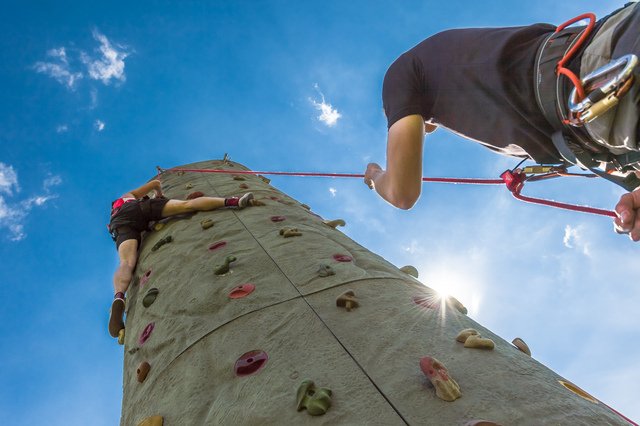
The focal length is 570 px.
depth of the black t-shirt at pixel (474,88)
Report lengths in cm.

147.6 centimetres, roughly.

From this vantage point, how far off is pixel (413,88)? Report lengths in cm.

Its depth is about 155.5 centimetres.

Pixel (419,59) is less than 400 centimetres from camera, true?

yes

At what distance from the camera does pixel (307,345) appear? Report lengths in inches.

Roughly 59.6 inches from the viewpoint.

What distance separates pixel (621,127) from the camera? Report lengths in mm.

Pixel (621,127) sits about 1231 millimetres away.

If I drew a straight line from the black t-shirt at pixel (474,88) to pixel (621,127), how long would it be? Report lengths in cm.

roughly 37.8 centimetres

